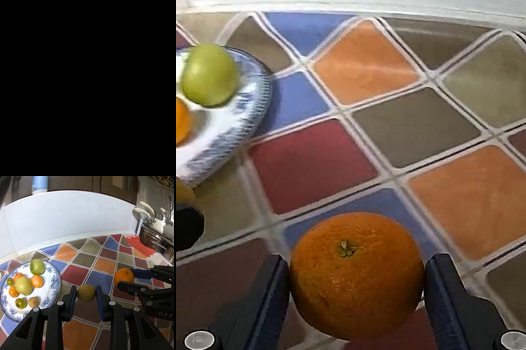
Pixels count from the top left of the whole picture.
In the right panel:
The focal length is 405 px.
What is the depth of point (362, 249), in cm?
10.8
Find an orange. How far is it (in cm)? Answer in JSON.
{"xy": [356, 274], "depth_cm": 10.4}
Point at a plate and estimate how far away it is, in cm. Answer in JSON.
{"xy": [252, 104], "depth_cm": 28.5}
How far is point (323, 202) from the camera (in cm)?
22.9
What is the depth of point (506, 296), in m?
0.17
